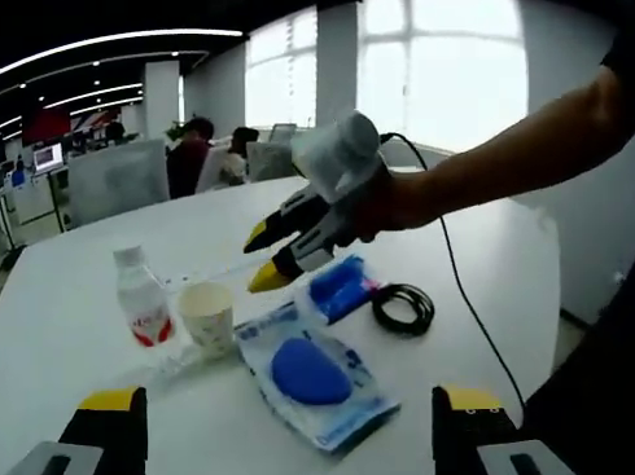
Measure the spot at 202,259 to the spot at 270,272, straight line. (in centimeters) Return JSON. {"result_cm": 33.2}
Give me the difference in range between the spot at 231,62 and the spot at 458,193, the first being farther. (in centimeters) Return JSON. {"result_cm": 412.3}
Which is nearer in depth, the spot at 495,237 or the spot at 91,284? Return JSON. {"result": "spot at 91,284"}
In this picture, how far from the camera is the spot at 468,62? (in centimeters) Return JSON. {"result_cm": 173.8}
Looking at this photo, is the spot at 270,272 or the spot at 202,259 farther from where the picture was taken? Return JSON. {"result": "spot at 202,259"}
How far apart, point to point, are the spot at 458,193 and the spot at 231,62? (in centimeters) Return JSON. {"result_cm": 560.2}
